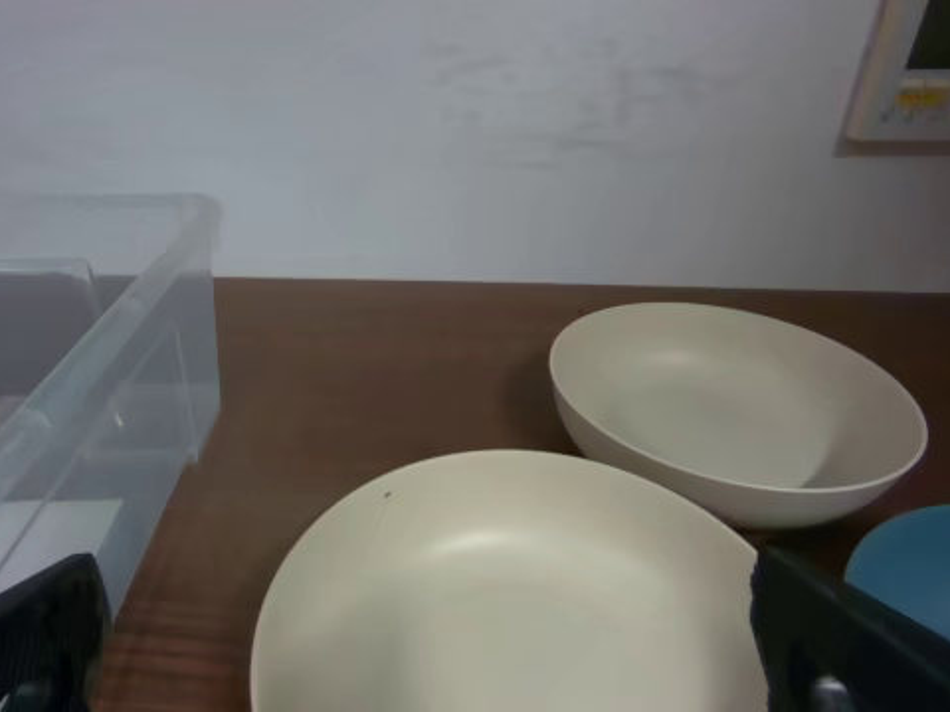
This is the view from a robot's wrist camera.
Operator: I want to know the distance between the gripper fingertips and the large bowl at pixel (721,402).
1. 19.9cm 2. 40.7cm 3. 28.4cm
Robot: 2. 40.7cm
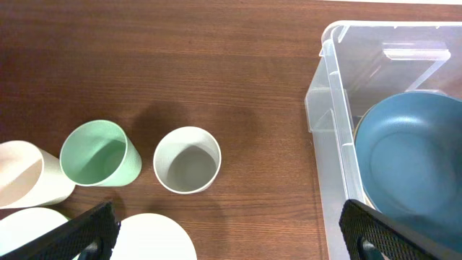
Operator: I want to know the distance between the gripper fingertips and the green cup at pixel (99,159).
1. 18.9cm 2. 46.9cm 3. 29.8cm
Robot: 3. 29.8cm
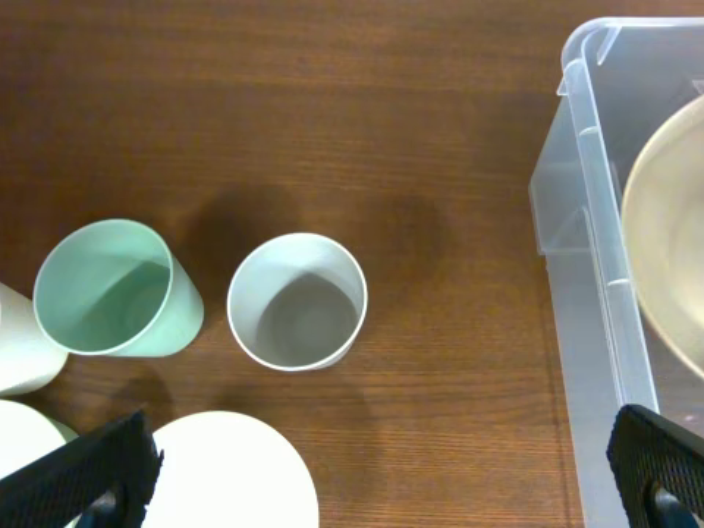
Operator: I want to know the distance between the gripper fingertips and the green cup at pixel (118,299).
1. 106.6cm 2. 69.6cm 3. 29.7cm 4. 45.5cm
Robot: 3. 29.7cm
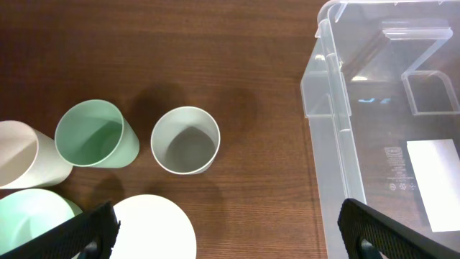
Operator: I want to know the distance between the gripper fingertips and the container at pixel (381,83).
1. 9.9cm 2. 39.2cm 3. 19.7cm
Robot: 2. 39.2cm
